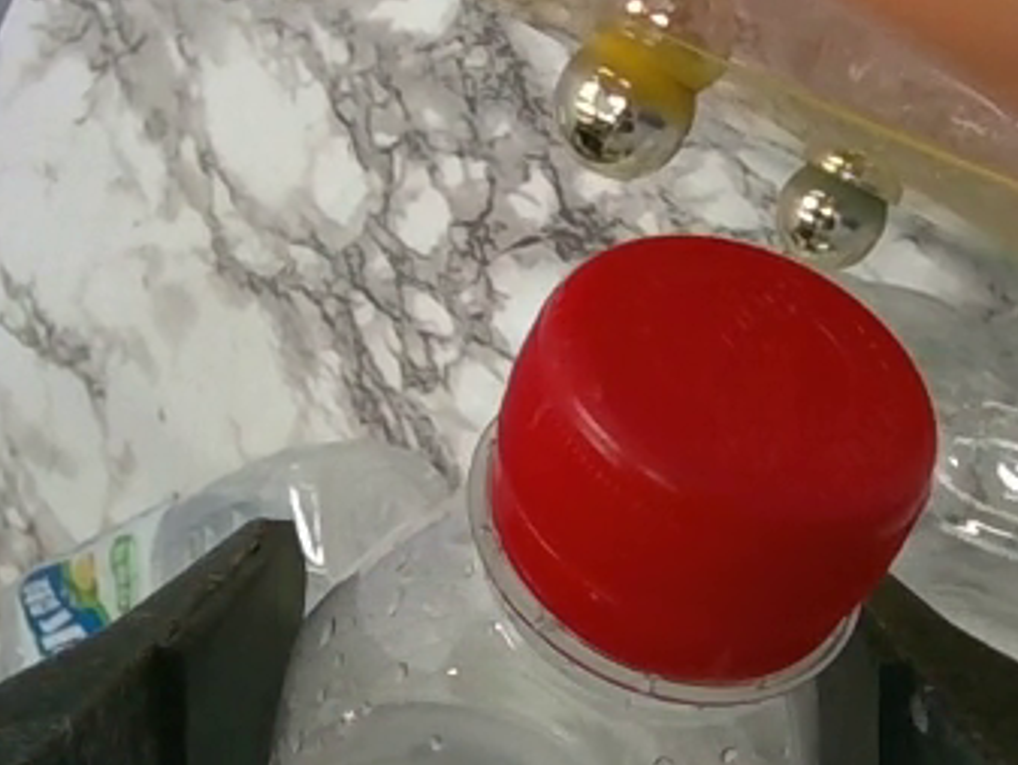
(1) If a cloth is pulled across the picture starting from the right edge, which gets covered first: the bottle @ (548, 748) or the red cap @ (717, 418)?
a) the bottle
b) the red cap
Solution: b) the red cap
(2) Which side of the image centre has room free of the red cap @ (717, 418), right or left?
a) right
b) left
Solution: b) left
